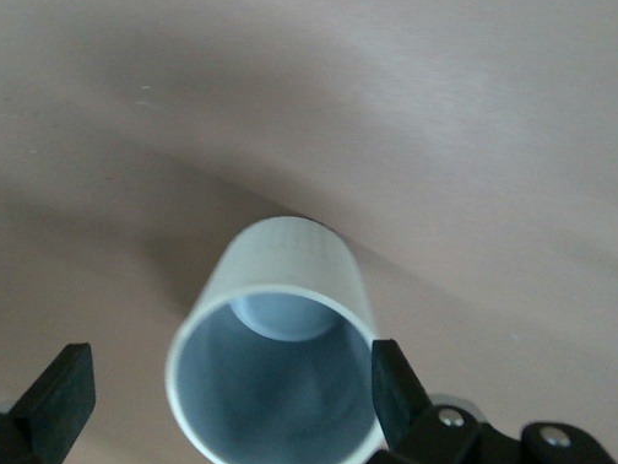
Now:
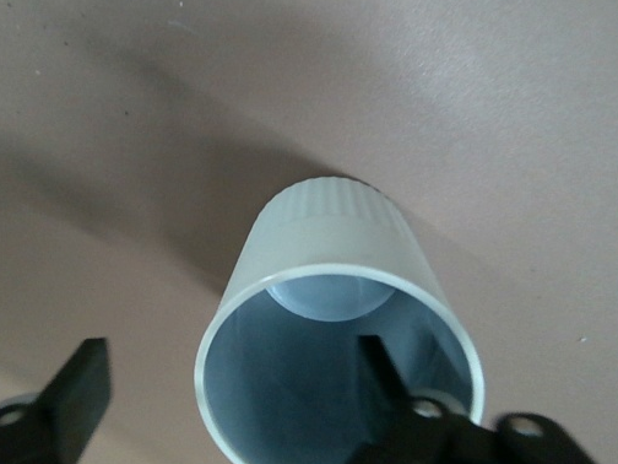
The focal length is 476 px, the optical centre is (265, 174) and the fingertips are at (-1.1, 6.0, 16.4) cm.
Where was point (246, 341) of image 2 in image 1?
[214, 351]
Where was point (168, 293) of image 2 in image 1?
[148, 322]
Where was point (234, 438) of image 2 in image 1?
[207, 437]
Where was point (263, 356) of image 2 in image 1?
[225, 366]
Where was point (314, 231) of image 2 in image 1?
[272, 258]
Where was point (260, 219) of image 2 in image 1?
[229, 246]
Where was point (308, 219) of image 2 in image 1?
[268, 248]
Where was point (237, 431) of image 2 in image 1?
[209, 430]
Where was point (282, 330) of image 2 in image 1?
[245, 345]
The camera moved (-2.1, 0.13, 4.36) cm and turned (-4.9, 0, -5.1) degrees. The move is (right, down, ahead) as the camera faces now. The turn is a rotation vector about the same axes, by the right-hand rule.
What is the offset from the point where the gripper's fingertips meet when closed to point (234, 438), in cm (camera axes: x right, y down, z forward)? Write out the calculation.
Match in image 1: (207, 437)
Lens distortion: small
With the camera's turn undone = (207, 437) rotated by (4.9, 0, 5.1) degrees = (189, 380)
Disparity in y = 380 - 438 = -58 px
Pixels from centre = 380 - 174 = 206 px
Depth = (focal length × move down - pixels from centre × move ahead) / disparity = (476 × 0.13 - 206 × 4.36) / (-58) = (61.88 - 898.16) / (-58) = -836.28 / (-58) = 14.4 cm
Right of the camera = (x - centre x) × depth / focal length = (234 - 265) × 14.4 / 476 = -0.9 cm
Down from the camera = (y - centre y) × depth / focal length = (438 - 174) × 14.4 / 476 = 8.0 cm
From the fingertips = (right, down, depth) - fingertips = (-0.9, 8.0, 14.4) - (-1.1, 6.0, 16.4) = (0.2, 2.0, -2.0) cm
Between the fingers? no
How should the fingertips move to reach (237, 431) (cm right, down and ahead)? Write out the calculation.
Match in image 1: (209, 430)
Lens distortion: small
With the camera's turn undone = (209, 430) rotated by (4.9, 0, 5.1) degrees = (191, 374)
Disparity in y = 374 - 431 = -57 px
Pixels from centre = 374 - 174 = 200 px
Depth = (focal length × move down - pixels from centre × move ahead) / disparity = (476 × 0.13 - 200 × 4.36) / (-57) = (61.88 - 872) / (-57) = -810.12 / (-57) = 14.2 cm
Right of the camera = (x - centre x) × depth / focal length = (237 - 265) × 14.2 / 476 = -0.8 cm
Down from the camera = (y - centre y) × depth / focal length = (431 - 174) × 14.2 / 476 = 7.7 cm
From the fingertips = (right, down, depth) - fingertips = (-0.8, 7.7, 14.2) - (-1.1, 6.0, 16.4) = (0.3, 1.7, -2.2) cm
Between the fingers? maybe
